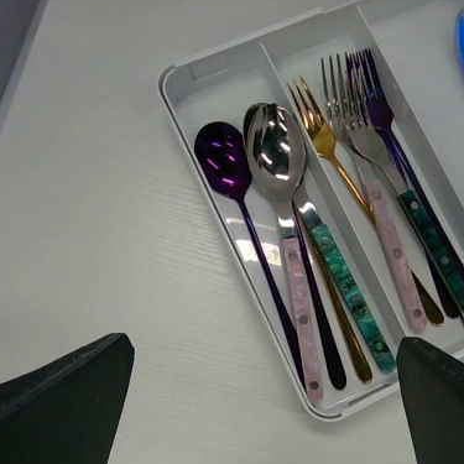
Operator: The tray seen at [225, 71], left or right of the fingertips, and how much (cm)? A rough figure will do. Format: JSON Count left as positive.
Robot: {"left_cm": 4}
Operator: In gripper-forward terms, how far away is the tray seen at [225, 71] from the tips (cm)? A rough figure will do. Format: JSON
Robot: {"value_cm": 27}
